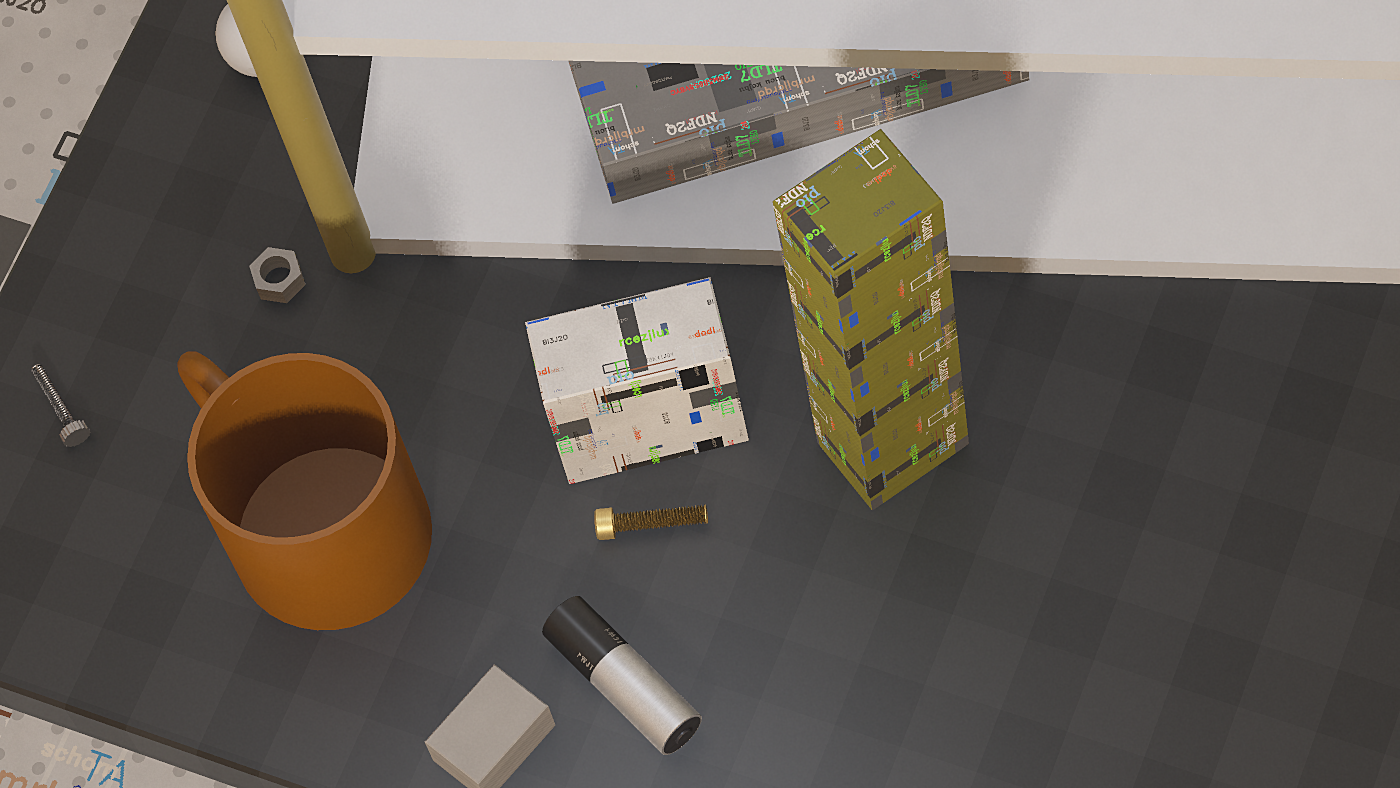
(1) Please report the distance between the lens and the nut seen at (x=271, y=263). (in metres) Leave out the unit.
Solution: 1.68
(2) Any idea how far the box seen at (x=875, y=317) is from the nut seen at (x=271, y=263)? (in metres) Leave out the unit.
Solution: 0.32
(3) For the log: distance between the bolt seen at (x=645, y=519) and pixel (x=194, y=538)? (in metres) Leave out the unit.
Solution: 0.18
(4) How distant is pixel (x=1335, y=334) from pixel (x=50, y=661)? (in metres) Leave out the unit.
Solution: 0.53
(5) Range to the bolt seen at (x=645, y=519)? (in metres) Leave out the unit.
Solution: 1.61
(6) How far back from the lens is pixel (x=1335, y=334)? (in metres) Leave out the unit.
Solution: 1.63
